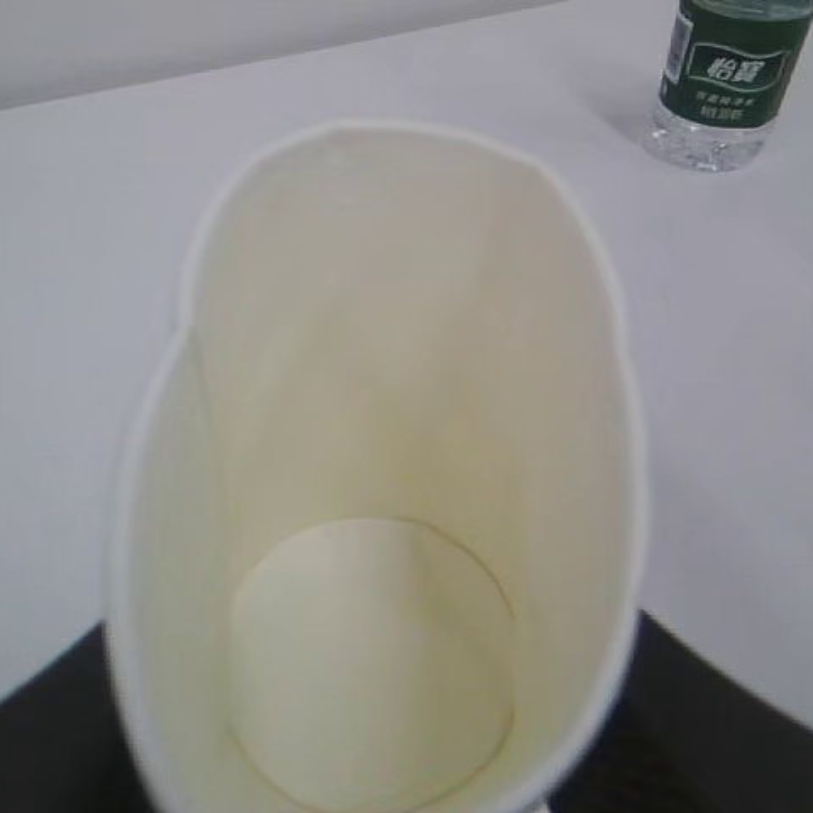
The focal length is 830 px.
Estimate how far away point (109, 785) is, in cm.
7.0
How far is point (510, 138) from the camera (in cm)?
45.8
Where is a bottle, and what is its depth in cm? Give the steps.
Pixel: (730, 82)
Edges: (664, 63), (786, 92)
Size in pixels = √((786 − 664)² + (92 − 63)²) = 125 px
Physical size ≈ 5.9 cm
Depth = focal length × physical size / size in pixels = 830 × 5.9 / 125 = 39.2 cm
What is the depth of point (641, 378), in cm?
32.9
